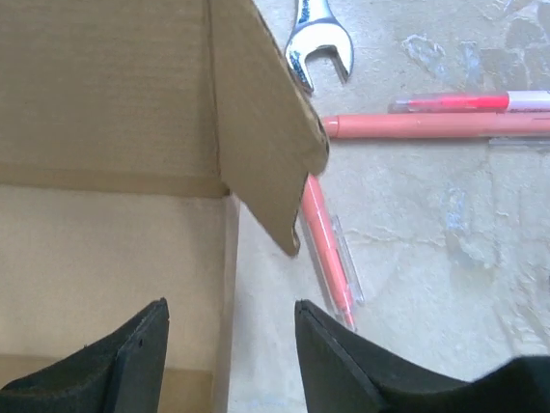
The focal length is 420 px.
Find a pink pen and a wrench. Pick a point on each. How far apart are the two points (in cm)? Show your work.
Pink pen: at (313, 205), depth: about 20.2 cm
Wrench: at (318, 33), depth: about 20.1 cm
Gap across the image: about 8.3 cm
Depth gap = 20.2 - 20.1 = 0.1 cm
Distance = sqrt(gap across the image^2 + depth gap^2) = sqrt(8.3^2 + 0.1^2) = 8.3 cm
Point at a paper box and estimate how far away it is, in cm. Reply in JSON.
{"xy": [51, 118], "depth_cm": 13.9}
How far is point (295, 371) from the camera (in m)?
0.210
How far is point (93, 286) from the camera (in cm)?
21.4
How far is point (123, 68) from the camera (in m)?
0.117
